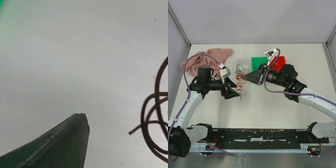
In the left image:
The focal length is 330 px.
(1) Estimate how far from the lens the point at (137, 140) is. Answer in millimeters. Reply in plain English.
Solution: The point at (137, 140) sits about 325 mm away.
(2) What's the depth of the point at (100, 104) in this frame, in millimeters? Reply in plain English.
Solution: 335 mm or so.
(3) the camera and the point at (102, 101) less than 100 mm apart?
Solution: No.
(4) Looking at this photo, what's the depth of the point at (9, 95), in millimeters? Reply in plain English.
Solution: Roughly 333 mm from the viewpoint.
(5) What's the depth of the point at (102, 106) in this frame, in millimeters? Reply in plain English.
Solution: It's about 334 mm away.
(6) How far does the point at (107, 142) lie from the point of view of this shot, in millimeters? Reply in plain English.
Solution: Somewhere near 323 mm.
